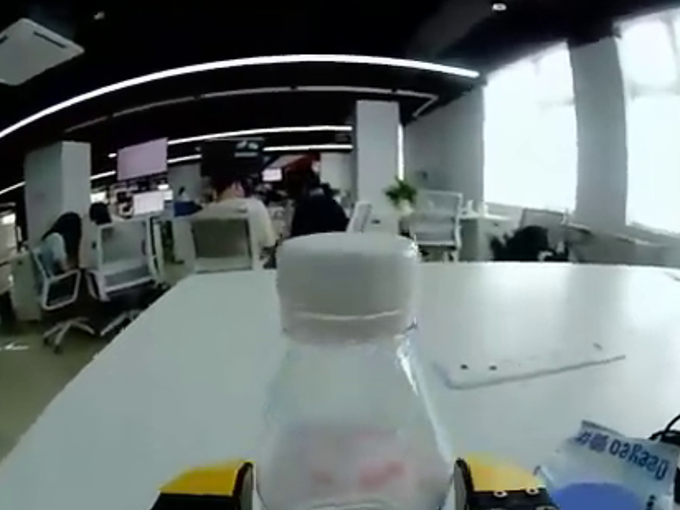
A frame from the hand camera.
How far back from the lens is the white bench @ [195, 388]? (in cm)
Roughly 32.3 cm from the viewpoint.
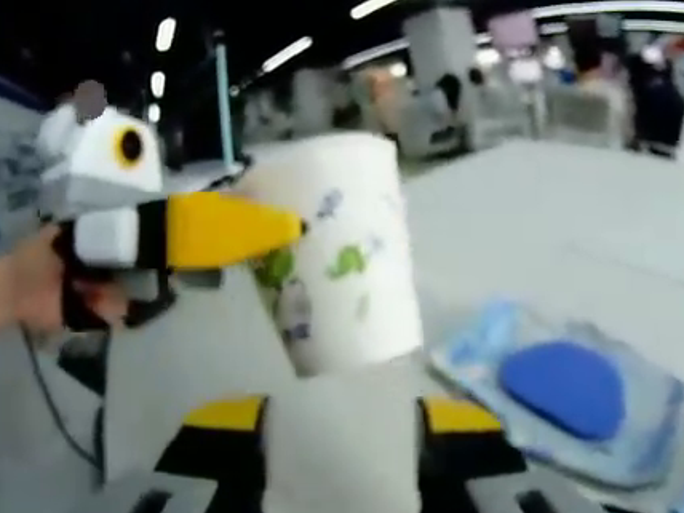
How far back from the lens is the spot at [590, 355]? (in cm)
Roughly 20.4 cm from the viewpoint.
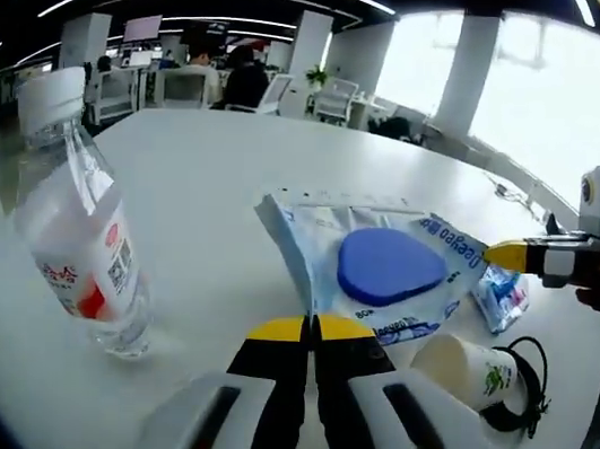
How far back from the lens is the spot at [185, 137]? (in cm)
Roughly 47.9 cm from the viewpoint.
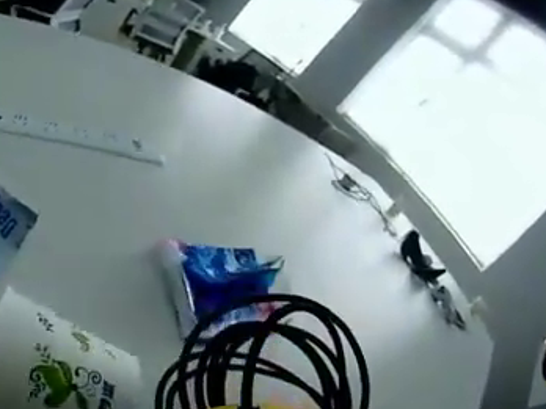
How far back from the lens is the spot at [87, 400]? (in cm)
Roughly 10.7 cm from the viewpoint.
